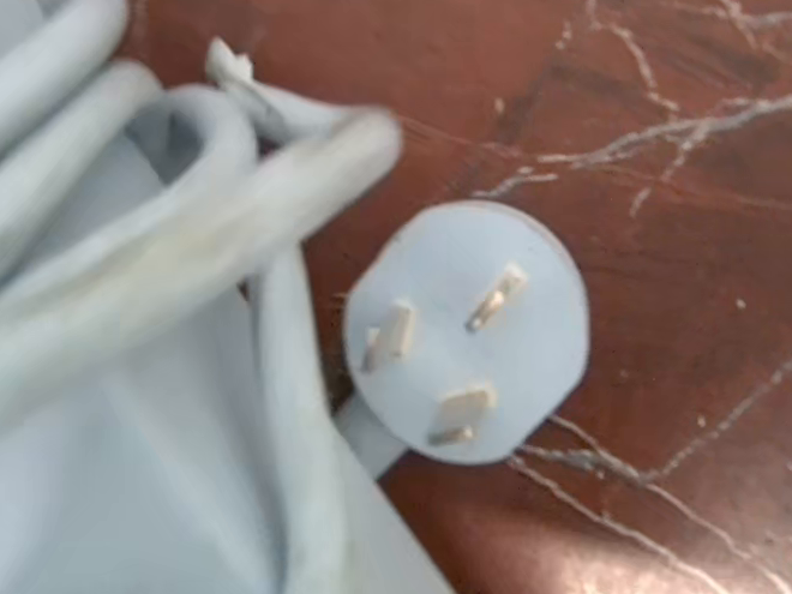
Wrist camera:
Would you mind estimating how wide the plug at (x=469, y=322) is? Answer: approx. 4.1 cm
